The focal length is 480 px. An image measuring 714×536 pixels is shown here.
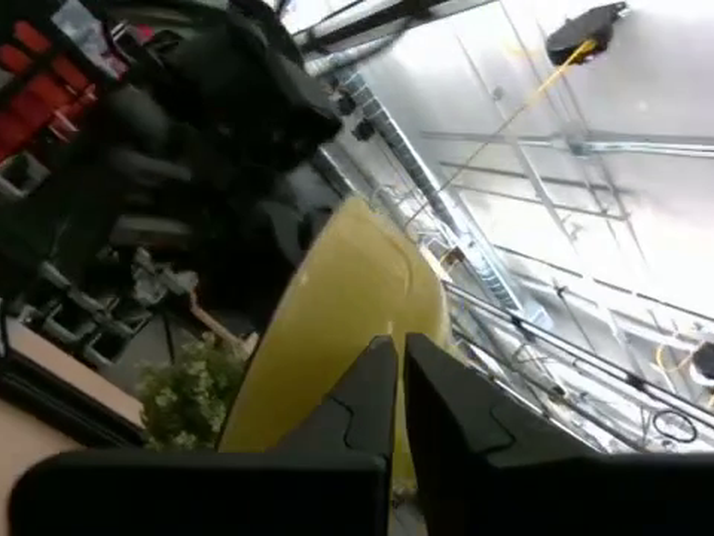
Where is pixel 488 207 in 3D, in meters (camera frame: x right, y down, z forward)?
(1.222, -0.559, 4.461)

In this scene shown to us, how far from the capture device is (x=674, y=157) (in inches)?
104.11

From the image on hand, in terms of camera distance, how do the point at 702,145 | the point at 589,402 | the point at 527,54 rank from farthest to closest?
the point at 589,402 → the point at 527,54 → the point at 702,145

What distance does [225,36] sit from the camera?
0.27 m

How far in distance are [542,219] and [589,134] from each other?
1.17m

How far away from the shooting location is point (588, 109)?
273.0 cm

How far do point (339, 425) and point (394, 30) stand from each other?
2.44m

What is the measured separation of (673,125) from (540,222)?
163.4 centimetres

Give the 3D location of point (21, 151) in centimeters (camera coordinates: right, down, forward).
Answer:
(-147.6, -51.3, 204.6)

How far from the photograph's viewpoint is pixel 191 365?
1.655 ft

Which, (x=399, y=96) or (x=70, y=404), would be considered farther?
(x=399, y=96)

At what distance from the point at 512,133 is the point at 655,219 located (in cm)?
107.5

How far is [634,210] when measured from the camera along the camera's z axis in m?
3.16

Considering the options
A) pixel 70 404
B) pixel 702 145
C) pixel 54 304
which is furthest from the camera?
pixel 702 145

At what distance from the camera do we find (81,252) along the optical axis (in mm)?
174

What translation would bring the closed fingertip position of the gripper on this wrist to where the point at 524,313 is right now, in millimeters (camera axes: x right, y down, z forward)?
(1686, 442, 4750)

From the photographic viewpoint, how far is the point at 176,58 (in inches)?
10.44

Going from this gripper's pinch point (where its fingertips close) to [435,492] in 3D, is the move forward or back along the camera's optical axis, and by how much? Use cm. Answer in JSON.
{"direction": "back", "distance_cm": 3.2}

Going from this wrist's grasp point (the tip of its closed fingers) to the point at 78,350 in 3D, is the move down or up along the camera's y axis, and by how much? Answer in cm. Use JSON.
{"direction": "down", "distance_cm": 33.5}

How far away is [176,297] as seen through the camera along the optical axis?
2.17m

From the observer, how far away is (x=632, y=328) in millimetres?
4087

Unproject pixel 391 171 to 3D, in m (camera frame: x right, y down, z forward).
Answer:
(0.336, -0.926, 4.625)

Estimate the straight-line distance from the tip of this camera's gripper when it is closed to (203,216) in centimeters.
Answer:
13.5

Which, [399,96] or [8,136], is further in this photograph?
[399,96]

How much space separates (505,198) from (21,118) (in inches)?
135.73

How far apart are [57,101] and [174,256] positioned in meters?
2.41

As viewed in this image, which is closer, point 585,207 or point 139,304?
point 139,304
